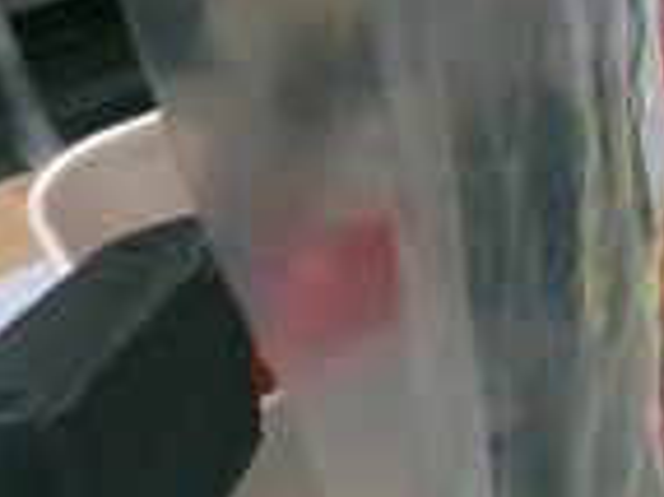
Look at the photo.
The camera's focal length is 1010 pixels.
- depth diff pixel (44, 141) - pixel (234, 383): 161.6cm
- pixel (150, 462) distance from lens: 8.5cm
- viewer distance to pixel (34, 341): 8.3cm
- 3D distance between pixel (150, 462) and pixel (234, 383): 1.7cm
